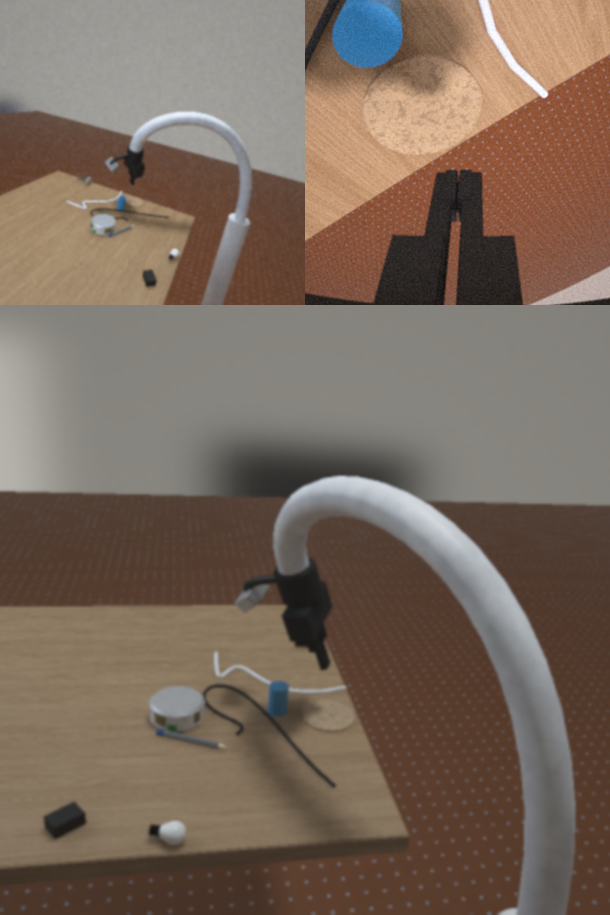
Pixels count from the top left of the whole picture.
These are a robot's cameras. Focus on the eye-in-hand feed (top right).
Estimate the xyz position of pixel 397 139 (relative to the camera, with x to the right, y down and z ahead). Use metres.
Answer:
(-0.046, -0.010, 0.230)

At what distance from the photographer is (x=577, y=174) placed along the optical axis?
189.0 cm

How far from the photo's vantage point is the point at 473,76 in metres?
0.209

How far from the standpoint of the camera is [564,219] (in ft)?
7.546

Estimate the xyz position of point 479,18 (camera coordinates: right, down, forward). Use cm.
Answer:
(1.3, -8.5, 17.9)

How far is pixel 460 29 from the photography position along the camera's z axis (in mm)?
182

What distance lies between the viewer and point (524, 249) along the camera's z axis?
2.523 m

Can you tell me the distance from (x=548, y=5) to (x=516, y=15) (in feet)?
0.078

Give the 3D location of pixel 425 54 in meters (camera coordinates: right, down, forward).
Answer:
(-0.022, -0.064, 0.190)

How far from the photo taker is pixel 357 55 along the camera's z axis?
13.2 centimetres

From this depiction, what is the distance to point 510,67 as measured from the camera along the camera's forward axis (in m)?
0.204

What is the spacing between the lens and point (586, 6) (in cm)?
18.2

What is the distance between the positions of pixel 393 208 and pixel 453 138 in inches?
62.69

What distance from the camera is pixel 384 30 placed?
126 millimetres
